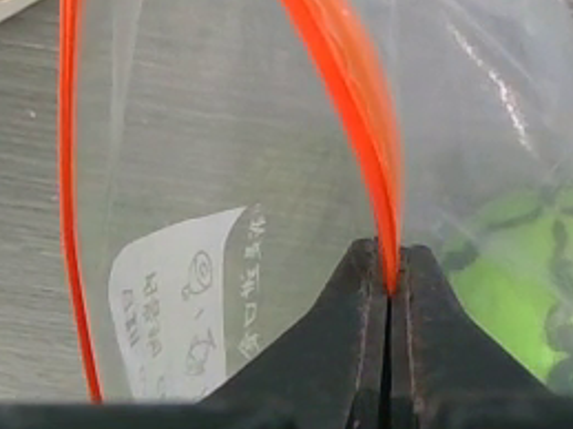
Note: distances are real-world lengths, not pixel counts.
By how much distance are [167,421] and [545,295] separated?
0.321m

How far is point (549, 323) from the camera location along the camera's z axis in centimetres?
33.7

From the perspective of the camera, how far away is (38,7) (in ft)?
1.196

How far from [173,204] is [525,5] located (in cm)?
16.6

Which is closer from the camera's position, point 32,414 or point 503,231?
point 32,414

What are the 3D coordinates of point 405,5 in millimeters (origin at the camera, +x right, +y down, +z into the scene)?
(47, -82, 333)

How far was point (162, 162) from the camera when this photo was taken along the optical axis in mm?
345

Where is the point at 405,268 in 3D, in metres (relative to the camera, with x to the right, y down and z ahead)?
(0.018, 0.008, 0.129)

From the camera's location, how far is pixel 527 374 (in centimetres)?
8.9

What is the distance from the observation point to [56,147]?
357 mm

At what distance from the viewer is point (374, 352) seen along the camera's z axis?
9.8 cm

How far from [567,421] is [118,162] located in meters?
0.322

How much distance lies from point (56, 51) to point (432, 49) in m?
0.152

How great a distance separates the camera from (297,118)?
34.1 cm

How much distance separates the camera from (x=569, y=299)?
33.9cm

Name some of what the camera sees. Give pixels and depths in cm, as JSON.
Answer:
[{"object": "zip-top bag", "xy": [284, 129], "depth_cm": 34.2}, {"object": "bright green fruit", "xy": [571, 279], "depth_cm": 34.0}]
